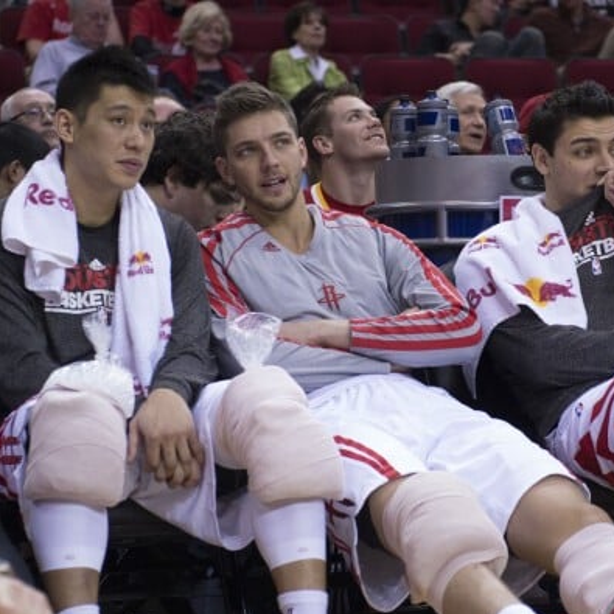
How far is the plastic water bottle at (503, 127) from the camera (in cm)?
953.9
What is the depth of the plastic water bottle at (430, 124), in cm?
904.7
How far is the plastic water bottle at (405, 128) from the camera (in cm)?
932.8
